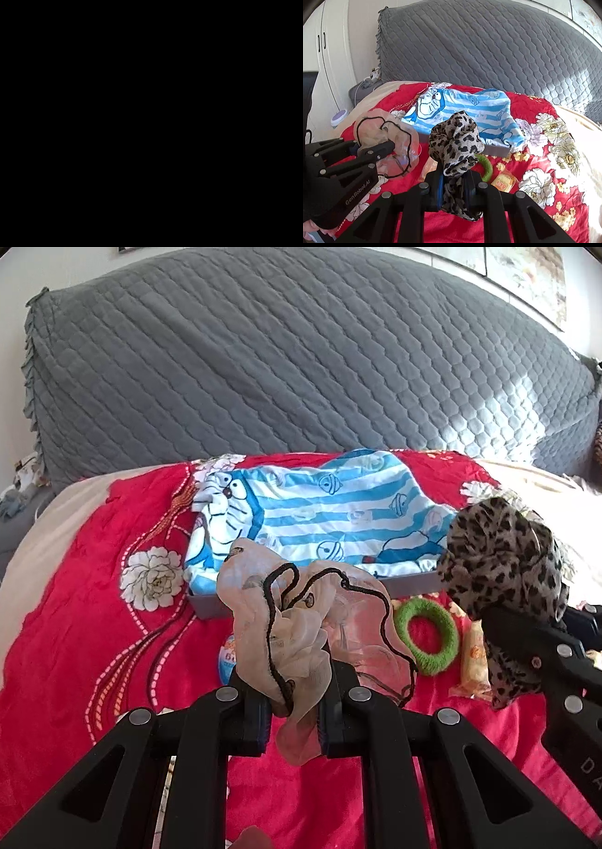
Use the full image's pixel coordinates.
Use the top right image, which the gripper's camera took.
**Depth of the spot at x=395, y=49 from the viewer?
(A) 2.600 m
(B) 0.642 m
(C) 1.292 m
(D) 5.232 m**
B

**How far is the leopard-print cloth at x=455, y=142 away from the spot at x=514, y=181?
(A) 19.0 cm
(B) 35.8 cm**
A

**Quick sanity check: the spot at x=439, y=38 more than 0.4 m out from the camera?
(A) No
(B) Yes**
B

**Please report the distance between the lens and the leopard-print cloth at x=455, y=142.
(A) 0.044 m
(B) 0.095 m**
B

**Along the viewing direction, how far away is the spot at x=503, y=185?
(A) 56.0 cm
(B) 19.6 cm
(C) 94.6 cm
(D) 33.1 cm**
B

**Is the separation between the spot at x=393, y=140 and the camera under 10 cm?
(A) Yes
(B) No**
B

